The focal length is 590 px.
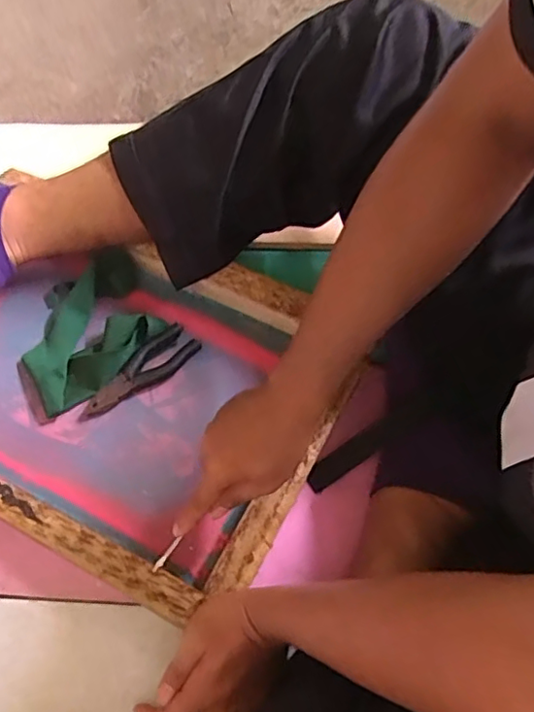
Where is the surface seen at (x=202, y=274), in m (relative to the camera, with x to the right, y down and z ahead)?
(-0.079, -0.082, 0.654)

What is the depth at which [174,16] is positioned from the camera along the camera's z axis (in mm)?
934

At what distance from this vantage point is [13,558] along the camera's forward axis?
523mm

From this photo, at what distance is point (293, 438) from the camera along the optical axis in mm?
492

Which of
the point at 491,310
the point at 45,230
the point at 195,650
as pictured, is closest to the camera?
the point at 195,650

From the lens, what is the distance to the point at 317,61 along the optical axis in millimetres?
574

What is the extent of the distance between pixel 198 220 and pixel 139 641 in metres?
0.411

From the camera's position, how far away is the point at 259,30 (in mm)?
944

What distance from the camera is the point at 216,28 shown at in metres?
0.936

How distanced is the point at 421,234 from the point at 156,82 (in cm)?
59.0

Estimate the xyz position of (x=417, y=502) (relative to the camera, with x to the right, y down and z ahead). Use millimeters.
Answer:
(121, 132, 533)

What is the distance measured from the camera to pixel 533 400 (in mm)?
408

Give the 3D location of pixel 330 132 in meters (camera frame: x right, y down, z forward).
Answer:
(0.046, -0.194, 0.583)

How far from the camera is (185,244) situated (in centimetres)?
61.6

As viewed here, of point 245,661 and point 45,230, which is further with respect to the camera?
point 45,230

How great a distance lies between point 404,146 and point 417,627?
0.317m

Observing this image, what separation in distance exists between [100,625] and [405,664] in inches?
11.83

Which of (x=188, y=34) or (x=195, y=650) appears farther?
(x=188, y=34)

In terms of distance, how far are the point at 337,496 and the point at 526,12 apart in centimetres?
39.0

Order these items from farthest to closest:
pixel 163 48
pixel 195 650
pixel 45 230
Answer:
pixel 163 48 → pixel 45 230 → pixel 195 650

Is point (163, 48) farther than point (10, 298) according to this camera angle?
Yes

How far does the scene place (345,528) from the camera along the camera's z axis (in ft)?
1.857
